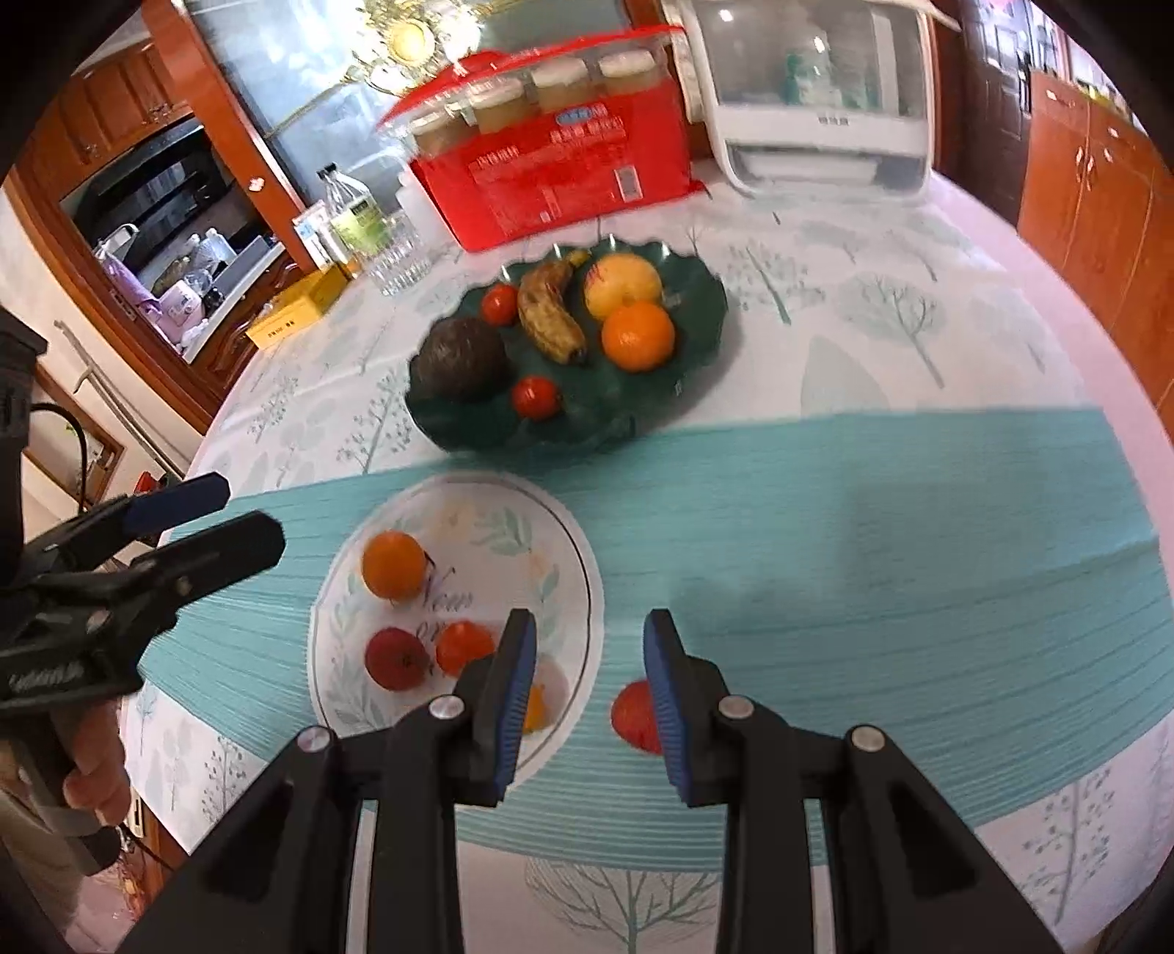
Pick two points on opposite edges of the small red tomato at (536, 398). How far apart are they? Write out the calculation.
Real size ~ 3.1 cm
Edge pixels: (511, 398), (560, 398)
Size in the image = 560 - 511 = 49 px
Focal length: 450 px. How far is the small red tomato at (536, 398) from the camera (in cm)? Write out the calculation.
Distance = focal length * real size / size in the image = 450 * 3.1 / 49 = 28.5 cm
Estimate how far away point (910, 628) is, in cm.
16.2
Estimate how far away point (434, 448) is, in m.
0.31
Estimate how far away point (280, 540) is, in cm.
11.8
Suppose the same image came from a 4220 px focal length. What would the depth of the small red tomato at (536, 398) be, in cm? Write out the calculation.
Distance = focal length * real size / size in the image = 4220 * 3.1 / 49 = 267.0 cm
